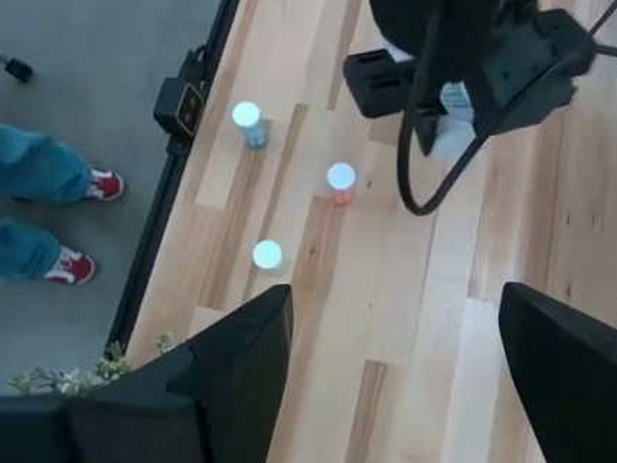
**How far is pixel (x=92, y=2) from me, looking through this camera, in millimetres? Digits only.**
1566

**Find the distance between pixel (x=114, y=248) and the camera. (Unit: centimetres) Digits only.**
137.4

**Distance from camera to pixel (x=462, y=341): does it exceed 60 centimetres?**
nope

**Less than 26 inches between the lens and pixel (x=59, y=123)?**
nope

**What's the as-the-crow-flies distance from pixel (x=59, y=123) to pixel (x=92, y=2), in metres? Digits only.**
0.431

